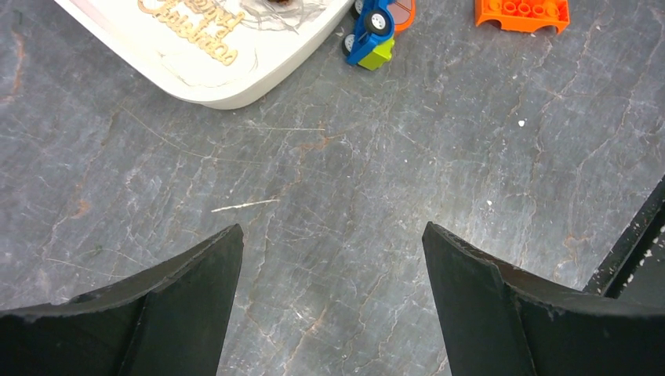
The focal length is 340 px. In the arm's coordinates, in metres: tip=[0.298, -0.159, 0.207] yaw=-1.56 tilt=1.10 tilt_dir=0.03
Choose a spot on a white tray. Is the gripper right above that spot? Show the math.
White tray: at (277, 34)
Spot straight below the gripper: (339, 250)
Error right in the picture ≈ -0.069 m
Error up in the picture ≈ 0.238 m
Picture right, in the arm's axes = (cos(yaw), sin(yaw)) = (cos(-1.56), sin(-1.56)) = (0.011, -1.000)
Picture up, in the arm's axes = (-sin(yaw), cos(yaw)) = (1.000, 0.011)
Move = error right * picture right + error up * picture up = -0.069 * (0.011, -1.000) + 0.238 * (1.000, 0.011) = (0.237, 0.072) m
Target = tip + move = (0.298, -0.159) + (0.237, 0.072) = (0.535, -0.087) m
Length of the move = sqrt(0.237^2 + 0.072^2) = 0.248 m
Lined up (within 0.02 m)? 0.248 >= 0.02, so no
